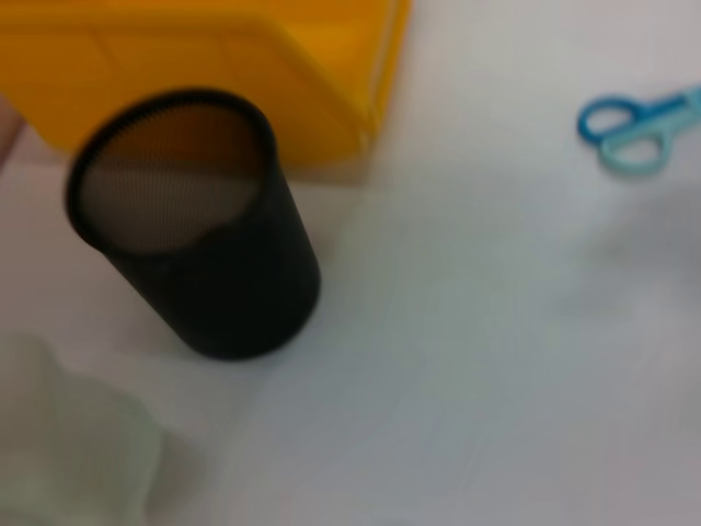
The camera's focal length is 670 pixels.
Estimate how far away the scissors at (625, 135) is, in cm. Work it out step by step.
Physical size ≈ 5.0 cm
Edges: (584, 139), (684, 130)
Apparent size = √((684 - 584)² + (139 - 130)²) = 100 px
Depth = focal length × physical size / apparent size = 670 × 5.0 / 100 = 33.5 cm
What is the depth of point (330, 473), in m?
0.288
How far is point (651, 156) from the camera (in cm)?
34.4
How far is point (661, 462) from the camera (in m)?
0.268
